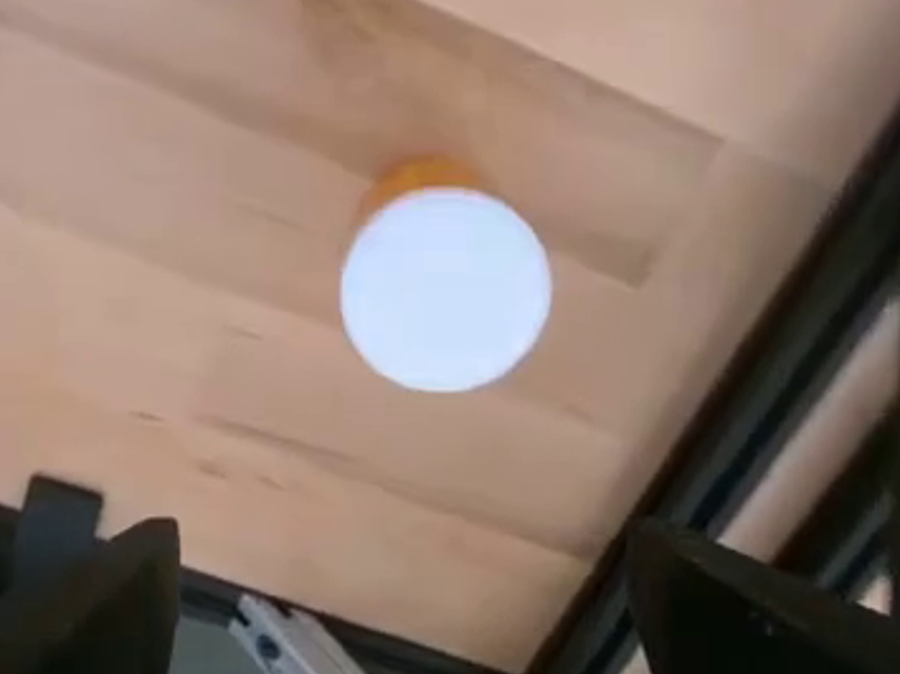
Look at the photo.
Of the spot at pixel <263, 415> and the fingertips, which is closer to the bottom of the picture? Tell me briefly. The fingertips are nearer the bottom of the picture than the spot at pixel <263, 415>.
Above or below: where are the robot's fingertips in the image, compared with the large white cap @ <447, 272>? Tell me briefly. The robot's fingertips appear below the large white cap @ <447, 272> in the image.
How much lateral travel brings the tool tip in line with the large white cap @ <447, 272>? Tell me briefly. Around 1.2 cm to the right.
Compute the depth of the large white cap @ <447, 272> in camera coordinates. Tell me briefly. 17.2 cm from the camera.
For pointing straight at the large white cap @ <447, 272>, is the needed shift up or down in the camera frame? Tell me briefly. Go up.
